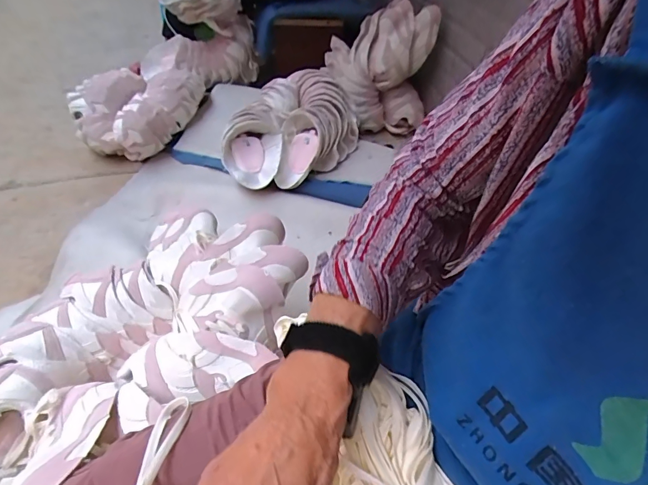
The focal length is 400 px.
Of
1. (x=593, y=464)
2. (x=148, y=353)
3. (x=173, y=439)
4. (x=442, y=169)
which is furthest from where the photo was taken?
(x=148, y=353)

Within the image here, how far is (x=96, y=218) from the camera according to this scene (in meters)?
0.94

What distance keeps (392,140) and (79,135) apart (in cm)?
100.2

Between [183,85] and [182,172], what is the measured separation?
0.29 meters

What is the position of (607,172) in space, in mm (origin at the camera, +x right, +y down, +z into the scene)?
(128, -32, 180)

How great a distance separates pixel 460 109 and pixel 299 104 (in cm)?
96.9

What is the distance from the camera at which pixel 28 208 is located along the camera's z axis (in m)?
1.07

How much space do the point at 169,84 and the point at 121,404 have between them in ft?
3.34

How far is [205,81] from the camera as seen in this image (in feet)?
4.76

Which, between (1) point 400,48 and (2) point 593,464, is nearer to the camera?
(2) point 593,464

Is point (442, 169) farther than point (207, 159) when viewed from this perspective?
No

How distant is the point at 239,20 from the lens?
55.62 inches

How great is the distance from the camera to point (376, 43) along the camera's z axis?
1.20m

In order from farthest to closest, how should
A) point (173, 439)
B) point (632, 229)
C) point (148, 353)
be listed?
point (148, 353), point (173, 439), point (632, 229)

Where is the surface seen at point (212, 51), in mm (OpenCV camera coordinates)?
(-416, -712, 1477)

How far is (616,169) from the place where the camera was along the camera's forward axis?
0.18m

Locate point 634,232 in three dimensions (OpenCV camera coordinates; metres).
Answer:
(0.135, -0.004, 0.173)

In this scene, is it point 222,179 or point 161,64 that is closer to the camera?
point 222,179

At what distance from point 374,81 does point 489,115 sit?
1.09 m

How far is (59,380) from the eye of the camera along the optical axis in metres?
0.59

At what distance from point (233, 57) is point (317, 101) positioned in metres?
0.55

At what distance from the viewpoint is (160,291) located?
2.293ft

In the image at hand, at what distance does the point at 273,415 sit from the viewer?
0.24 m
